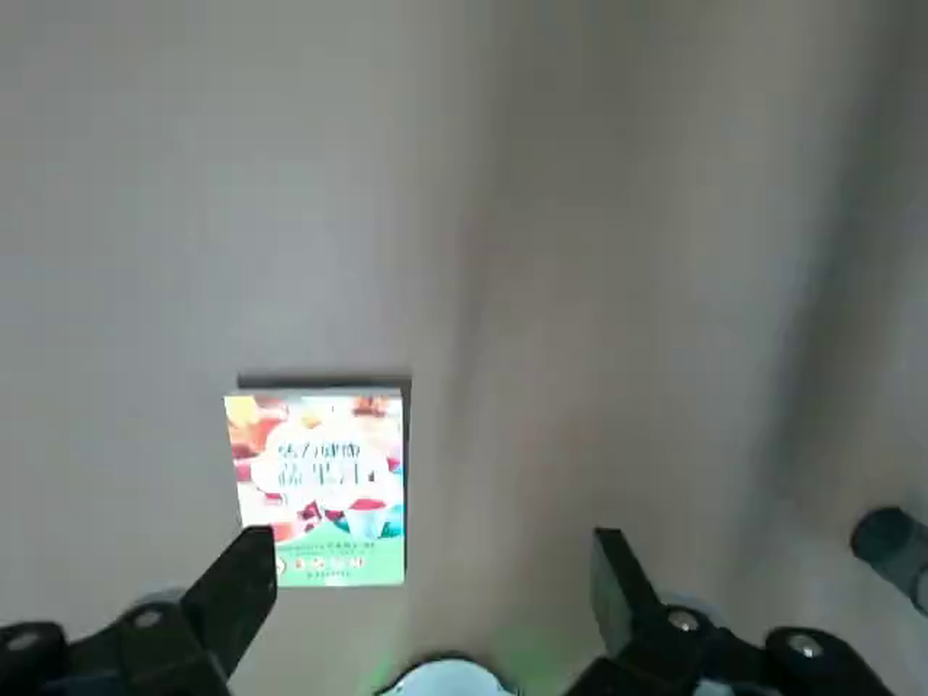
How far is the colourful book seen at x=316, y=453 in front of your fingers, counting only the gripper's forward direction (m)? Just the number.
0.407
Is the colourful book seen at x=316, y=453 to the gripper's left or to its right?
left
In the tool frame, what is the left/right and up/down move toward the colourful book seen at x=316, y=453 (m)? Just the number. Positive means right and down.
-0.152, 0.101
